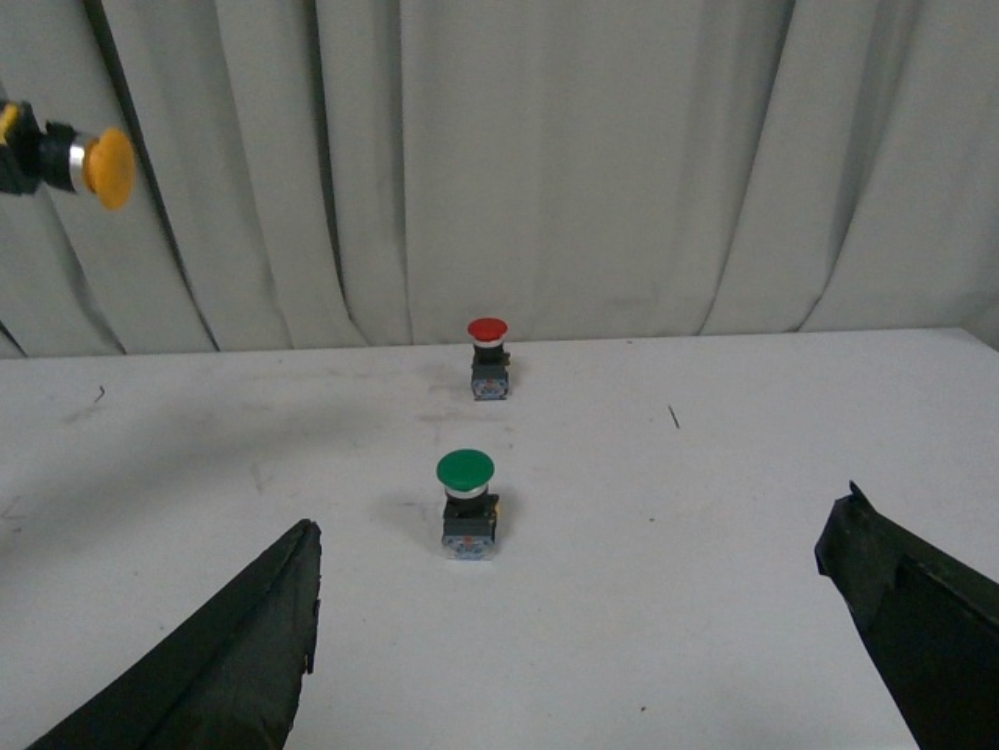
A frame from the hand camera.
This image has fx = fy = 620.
The green button at column 464, row 500 left of the gripper? Answer yes or no. yes
how far do I still have to push forward to be even with the green button at column 464, row 500
Use inches. roughly 9.6in
